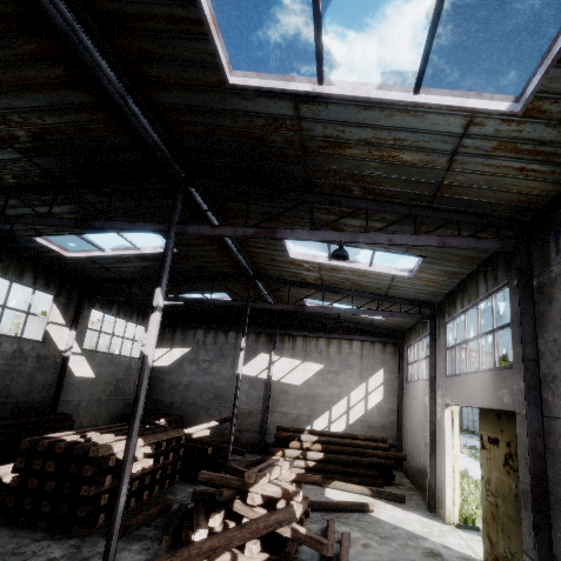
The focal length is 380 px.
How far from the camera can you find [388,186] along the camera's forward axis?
311 inches

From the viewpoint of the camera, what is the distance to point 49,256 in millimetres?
15141

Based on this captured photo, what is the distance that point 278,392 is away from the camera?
909 inches

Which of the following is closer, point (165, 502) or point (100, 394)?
point (165, 502)

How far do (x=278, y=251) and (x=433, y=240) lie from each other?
6.28 meters

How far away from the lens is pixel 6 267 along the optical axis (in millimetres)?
14222

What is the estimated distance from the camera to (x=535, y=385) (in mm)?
6981

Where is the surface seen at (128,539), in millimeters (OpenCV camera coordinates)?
(-3718, 6388, 9421)

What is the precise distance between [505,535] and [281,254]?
10108 mm

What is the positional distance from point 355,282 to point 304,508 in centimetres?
819

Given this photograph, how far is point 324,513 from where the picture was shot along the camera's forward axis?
12441 millimetres

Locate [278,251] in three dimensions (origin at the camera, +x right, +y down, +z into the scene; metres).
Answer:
(-0.05, -1.04, 13.37)

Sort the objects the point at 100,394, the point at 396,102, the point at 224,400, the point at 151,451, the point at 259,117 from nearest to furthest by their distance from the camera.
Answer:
1. the point at 396,102
2. the point at 259,117
3. the point at 151,451
4. the point at 100,394
5. the point at 224,400

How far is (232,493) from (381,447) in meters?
10.7

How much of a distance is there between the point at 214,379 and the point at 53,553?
609 inches

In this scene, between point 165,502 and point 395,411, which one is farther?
point 395,411

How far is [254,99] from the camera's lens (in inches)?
250

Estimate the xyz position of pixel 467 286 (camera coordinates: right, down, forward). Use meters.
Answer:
(5.95, 0.18, 11.59)

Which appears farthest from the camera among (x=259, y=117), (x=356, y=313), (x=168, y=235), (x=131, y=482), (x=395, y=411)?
(x=395, y=411)

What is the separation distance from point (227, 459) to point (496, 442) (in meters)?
9.92

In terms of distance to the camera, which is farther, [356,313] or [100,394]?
[100,394]

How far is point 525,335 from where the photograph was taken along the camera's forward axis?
286 inches

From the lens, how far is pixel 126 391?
22.3 meters
